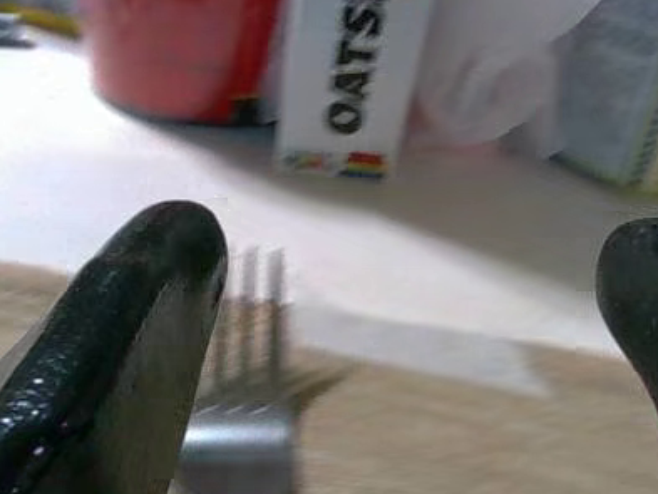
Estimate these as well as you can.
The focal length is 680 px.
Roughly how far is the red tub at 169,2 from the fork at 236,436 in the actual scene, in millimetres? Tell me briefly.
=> 173 millimetres
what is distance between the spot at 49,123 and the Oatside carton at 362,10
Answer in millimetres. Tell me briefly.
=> Somewhere around 134 millimetres.
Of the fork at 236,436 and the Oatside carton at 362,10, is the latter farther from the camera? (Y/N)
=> Y
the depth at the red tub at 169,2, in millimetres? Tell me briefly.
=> Maybe 252 millimetres.
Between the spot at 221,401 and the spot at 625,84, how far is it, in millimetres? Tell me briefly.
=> 204 millimetres or so.
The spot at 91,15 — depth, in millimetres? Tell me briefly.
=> Somewhere near 277 millimetres.
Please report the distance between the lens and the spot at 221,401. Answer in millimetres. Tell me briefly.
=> Maybe 158 millimetres.
